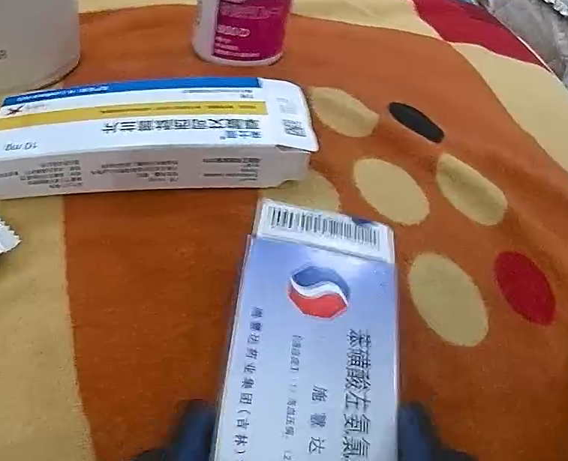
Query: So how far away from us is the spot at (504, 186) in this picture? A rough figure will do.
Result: Approximately 8 inches.
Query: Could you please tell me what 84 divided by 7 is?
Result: It is 12.
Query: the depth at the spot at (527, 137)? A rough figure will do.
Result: Somewhere near 10 inches.
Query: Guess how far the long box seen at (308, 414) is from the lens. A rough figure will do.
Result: Close to 4 inches.
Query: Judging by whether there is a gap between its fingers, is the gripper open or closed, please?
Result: Open
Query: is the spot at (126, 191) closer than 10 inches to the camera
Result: Yes
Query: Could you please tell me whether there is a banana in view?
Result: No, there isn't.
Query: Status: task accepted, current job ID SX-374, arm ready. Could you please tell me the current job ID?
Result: The current job ID is SX-374.
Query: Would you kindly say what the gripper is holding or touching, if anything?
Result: It appears to be touching a pale blue and white box with Chinese writing, which sits between its dark fingers.
